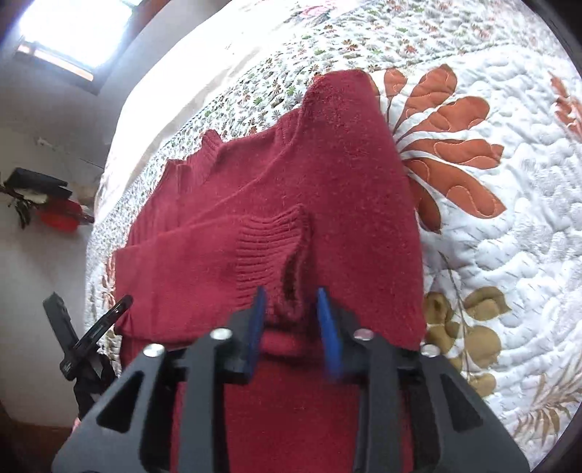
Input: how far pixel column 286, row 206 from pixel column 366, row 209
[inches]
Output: 2.7 inches
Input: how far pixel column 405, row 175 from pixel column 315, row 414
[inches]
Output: 6.4 inches
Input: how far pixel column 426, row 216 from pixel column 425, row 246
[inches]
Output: 0.7 inches
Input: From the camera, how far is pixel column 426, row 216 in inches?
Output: 4.3 inches
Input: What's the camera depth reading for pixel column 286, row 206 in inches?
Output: 6.4 inches
